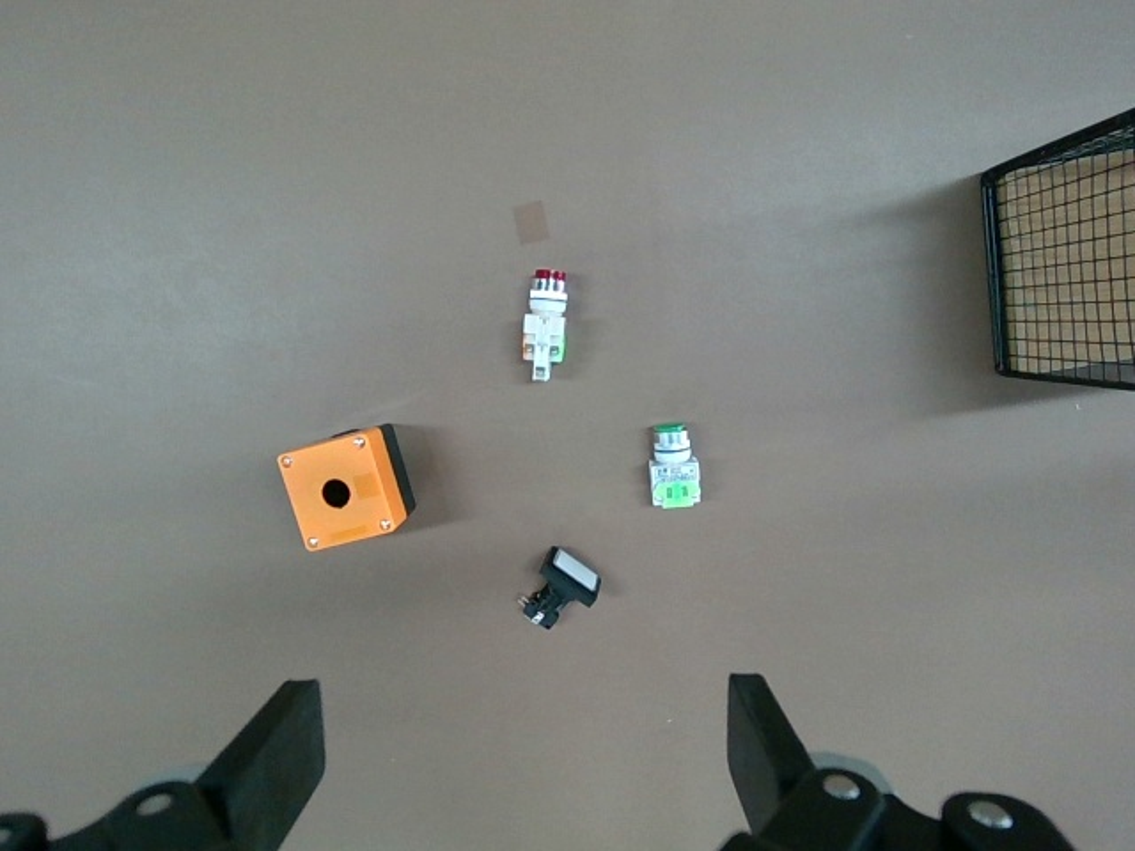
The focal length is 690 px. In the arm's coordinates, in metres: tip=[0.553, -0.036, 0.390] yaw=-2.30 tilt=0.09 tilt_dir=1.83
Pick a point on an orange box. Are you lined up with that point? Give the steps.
Orange box: pixel (348, 483)
Where the gripper would land: (584, 430)
Gap right in the picture: about -0.172 m
Gap up in the picture: about -0.027 m
Picture right, in the arm's axes = (cos(yaw), sin(yaw)) = (cos(-2.30), sin(-2.30)) = (-0.666, -0.746)
Picture up, in the arm's axes = (-sin(yaw), cos(yaw)) = (0.746, -0.666)
Move = gap right * picture right + gap up * picture up = -0.172 * (-0.666, -0.746) + (-0.027) * (0.746, -0.666) = (0.094, 0.146) m
Goal = tip + move = (0.553, -0.036) + (0.094, 0.146) = (0.647, 0.110) m
Distance to move = sqrt(0.094^2 + 0.146^2) = 0.174 m
Lined up (within 0.02 m)? 0.174 >= 0.02, so no
